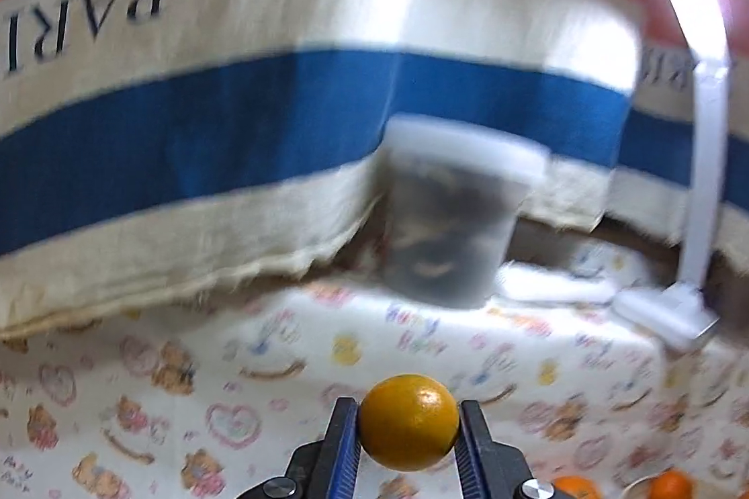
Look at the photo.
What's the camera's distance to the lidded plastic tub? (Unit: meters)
0.231 m
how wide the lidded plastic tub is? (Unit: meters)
0.083 m
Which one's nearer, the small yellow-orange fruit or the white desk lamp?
the small yellow-orange fruit
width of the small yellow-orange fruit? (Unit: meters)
0.027 m
